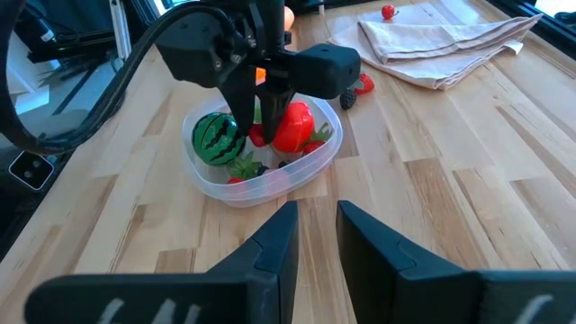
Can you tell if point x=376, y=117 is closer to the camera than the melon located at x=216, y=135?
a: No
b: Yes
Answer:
a
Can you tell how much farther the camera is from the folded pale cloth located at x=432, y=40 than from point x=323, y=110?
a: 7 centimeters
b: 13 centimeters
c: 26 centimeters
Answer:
b
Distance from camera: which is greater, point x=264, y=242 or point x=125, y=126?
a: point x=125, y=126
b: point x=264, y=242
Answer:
a
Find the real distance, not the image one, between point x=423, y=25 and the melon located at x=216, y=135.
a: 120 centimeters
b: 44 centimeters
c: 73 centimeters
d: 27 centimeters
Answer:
b
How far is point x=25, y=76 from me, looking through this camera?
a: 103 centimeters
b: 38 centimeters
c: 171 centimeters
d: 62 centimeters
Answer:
d
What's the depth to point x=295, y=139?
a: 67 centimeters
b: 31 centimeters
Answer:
b
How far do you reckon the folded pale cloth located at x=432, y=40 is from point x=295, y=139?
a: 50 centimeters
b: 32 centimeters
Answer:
b
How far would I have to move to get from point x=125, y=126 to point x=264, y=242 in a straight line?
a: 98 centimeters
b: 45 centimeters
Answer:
b
